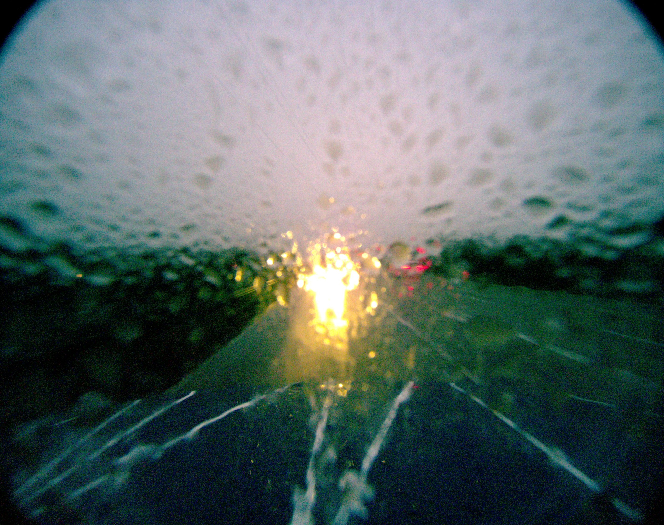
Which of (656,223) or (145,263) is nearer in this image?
(656,223)

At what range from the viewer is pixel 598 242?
123ft

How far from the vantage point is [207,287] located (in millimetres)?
10817

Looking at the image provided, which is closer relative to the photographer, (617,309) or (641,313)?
(641,313)

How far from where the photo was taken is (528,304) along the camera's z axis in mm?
8076

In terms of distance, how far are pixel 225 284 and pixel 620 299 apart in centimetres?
1766

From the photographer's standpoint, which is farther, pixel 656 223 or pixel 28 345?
pixel 656 223

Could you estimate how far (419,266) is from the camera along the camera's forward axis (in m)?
17.4

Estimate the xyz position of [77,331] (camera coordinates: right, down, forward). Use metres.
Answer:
(-6.60, 1.70, 6.02)

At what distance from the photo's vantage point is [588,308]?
725 centimetres

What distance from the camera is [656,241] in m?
27.7

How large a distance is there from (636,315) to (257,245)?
85.8 ft

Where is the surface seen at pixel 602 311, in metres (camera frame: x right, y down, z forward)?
(7.81, 1.35, 6.76)

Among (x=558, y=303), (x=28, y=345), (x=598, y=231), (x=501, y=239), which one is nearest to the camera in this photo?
(x=28, y=345)

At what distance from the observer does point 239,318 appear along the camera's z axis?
7081 mm

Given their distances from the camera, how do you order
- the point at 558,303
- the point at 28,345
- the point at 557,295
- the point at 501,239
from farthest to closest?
the point at 501,239 > the point at 557,295 > the point at 558,303 > the point at 28,345

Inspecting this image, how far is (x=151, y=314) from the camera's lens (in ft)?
25.2

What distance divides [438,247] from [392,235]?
62377 millimetres

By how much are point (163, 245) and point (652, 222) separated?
243 feet

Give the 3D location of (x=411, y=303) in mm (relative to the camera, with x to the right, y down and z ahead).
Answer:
(2935, 1463, 8803)

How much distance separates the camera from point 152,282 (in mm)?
9125

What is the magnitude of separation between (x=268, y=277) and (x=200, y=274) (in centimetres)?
994

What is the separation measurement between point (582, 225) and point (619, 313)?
50020 mm
